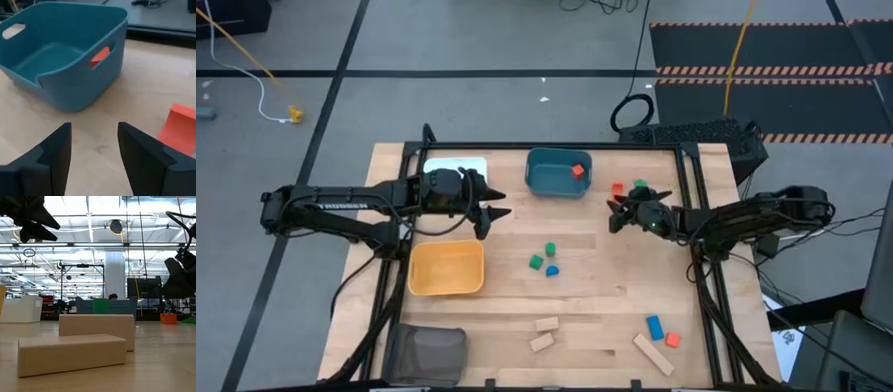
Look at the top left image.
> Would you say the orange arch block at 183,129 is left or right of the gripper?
right
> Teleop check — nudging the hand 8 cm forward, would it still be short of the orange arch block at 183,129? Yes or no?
no
